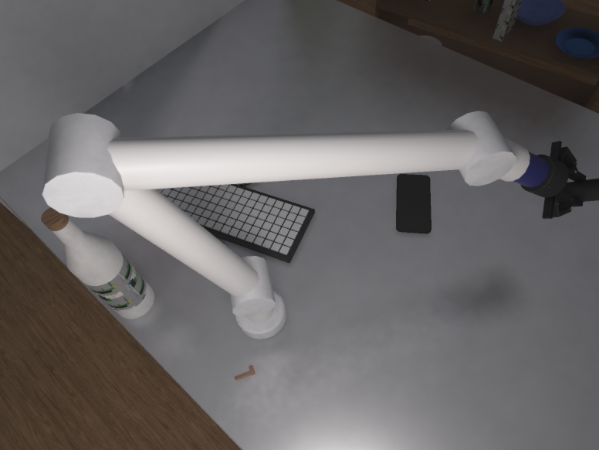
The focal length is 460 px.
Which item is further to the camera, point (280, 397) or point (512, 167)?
point (280, 397)

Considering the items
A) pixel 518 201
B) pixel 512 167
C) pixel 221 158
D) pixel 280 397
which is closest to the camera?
pixel 221 158

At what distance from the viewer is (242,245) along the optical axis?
927mm

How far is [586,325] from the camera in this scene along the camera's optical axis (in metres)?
0.795

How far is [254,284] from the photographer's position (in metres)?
0.701

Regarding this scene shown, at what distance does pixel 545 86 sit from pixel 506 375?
161.1 cm

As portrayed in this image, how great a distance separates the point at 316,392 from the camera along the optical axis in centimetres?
77.2

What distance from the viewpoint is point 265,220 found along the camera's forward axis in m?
0.946

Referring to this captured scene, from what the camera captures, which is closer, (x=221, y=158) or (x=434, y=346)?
(x=221, y=158)

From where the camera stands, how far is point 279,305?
82.2 centimetres

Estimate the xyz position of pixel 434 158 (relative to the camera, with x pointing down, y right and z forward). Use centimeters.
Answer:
(-8.3, 16.8, 56.9)

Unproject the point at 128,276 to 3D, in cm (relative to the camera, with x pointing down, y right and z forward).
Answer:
(8.8, -29.2, 78.1)

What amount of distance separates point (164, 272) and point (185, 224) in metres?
0.404

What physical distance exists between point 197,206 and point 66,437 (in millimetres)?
909

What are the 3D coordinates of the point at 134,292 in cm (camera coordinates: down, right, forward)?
(12.0, -29.3, 81.2)

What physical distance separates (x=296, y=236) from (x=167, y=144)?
19.39 inches

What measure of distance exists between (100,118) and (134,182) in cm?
7.1

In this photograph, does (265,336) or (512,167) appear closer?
(512,167)

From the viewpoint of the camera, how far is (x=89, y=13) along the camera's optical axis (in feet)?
3.469

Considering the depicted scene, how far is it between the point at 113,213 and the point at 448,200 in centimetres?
69.6

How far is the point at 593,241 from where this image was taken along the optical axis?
878 mm

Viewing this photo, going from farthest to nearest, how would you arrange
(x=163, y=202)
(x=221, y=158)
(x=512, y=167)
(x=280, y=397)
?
(x=280, y=397), (x=512, y=167), (x=163, y=202), (x=221, y=158)

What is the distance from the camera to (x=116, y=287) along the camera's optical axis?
2.513 ft
